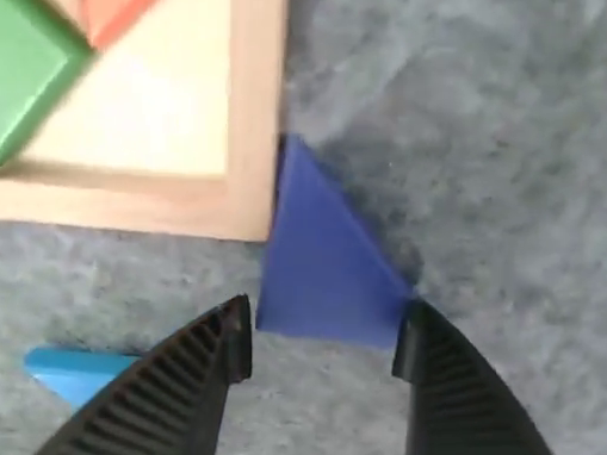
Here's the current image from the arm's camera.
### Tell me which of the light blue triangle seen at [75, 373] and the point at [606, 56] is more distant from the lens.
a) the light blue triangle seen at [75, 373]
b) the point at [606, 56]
a

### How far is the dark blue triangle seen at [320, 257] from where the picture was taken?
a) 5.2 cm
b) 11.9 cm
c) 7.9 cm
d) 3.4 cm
b

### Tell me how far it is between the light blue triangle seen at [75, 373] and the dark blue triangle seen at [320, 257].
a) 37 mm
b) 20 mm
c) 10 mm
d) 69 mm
d

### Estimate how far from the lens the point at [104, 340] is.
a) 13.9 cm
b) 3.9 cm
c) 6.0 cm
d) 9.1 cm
a

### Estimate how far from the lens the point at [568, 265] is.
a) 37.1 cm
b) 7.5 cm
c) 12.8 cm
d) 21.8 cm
c

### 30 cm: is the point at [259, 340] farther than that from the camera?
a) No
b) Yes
a

